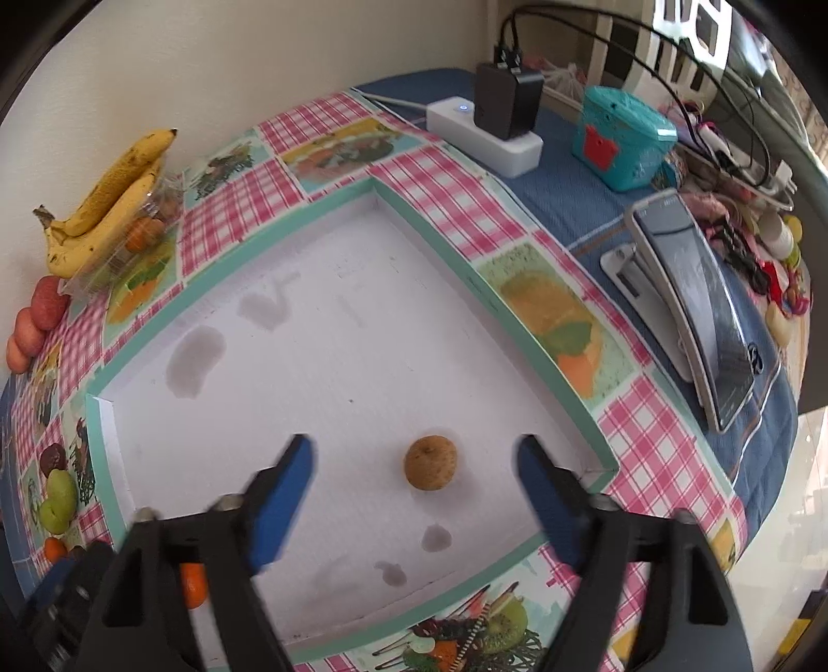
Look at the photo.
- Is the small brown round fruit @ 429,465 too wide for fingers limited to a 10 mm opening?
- Yes
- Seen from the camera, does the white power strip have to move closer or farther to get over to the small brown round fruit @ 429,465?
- Closer
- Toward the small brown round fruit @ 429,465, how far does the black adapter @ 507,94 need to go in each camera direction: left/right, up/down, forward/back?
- 64 mm left, 247 mm down and 37 mm back
